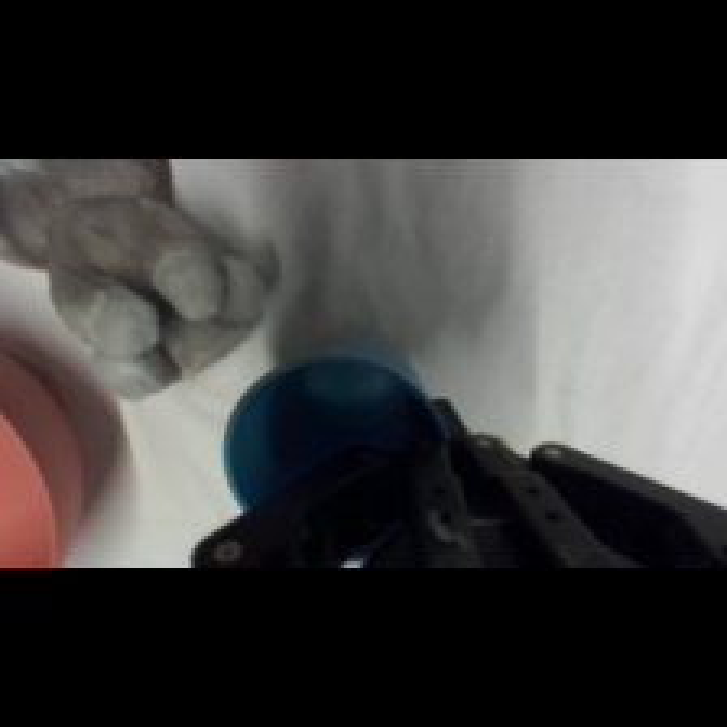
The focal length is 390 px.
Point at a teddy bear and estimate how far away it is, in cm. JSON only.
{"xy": [154, 300], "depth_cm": 14.5}
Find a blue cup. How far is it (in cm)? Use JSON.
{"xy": [358, 391], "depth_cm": 19.6}
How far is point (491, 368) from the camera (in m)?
0.22
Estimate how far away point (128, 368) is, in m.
0.14
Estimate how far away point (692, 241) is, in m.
0.21
